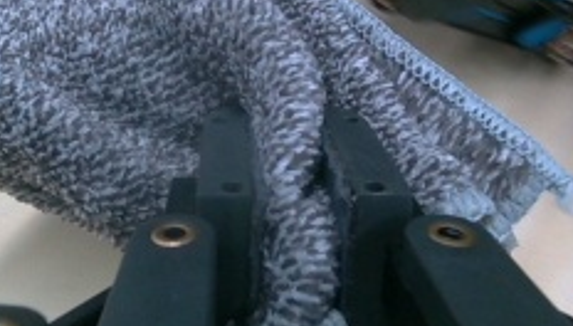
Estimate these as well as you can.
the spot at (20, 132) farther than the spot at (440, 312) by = 3.4 centimeters
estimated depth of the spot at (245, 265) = 7.8 centimeters
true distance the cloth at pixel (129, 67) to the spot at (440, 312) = 7.8 centimeters
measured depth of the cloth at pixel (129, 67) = 10.9 centimeters
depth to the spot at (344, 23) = 11.8 centimeters
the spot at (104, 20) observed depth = 11.1 centimeters
